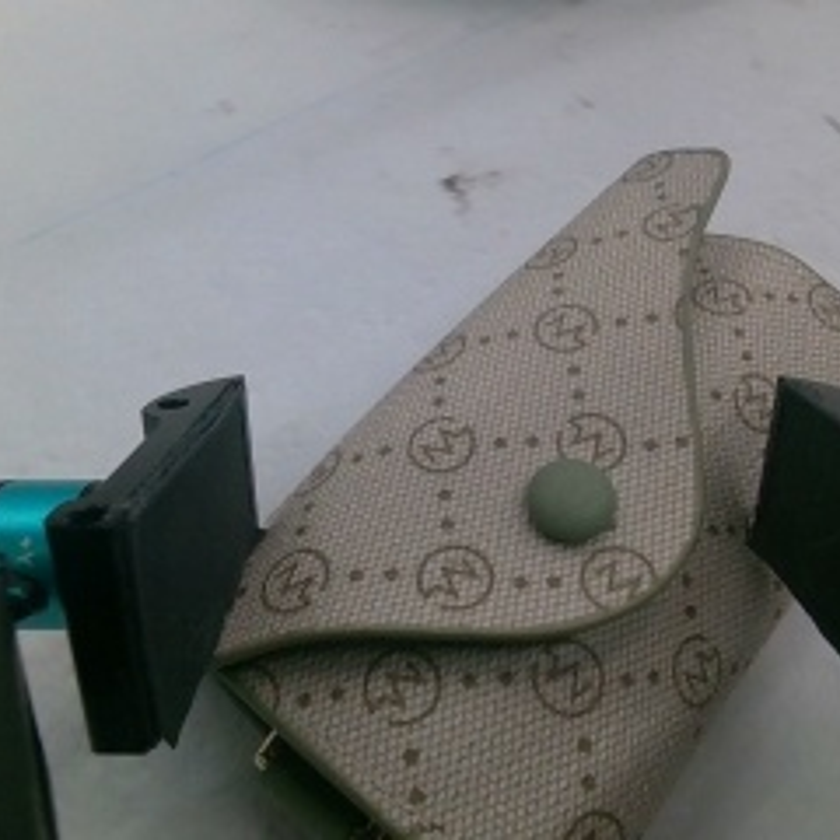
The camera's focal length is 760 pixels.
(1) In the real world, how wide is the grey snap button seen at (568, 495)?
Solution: 1.1 cm
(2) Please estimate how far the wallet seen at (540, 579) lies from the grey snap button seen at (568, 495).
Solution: 1.0 cm
